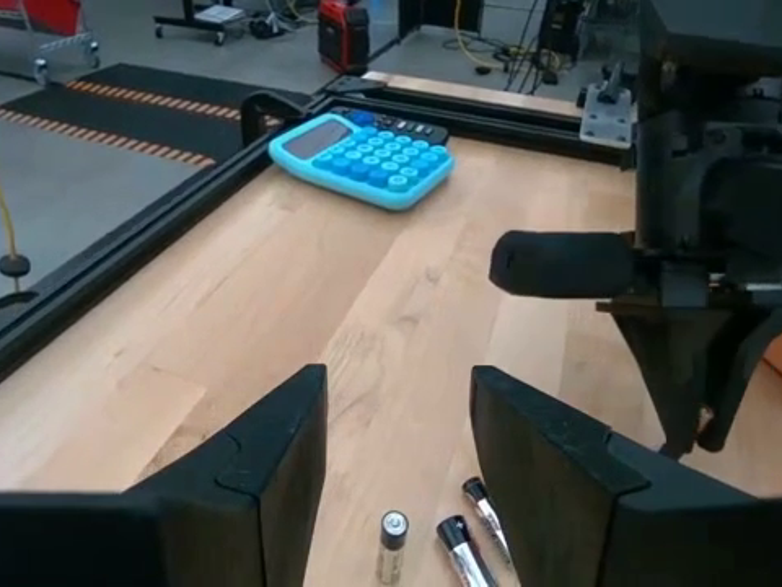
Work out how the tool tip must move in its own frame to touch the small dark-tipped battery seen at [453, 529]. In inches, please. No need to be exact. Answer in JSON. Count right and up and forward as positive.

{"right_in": 1, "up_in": -5, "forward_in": 3}

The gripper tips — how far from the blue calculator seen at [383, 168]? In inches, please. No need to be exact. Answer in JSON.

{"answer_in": 15}

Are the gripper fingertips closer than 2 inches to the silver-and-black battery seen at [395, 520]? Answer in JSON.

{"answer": false}

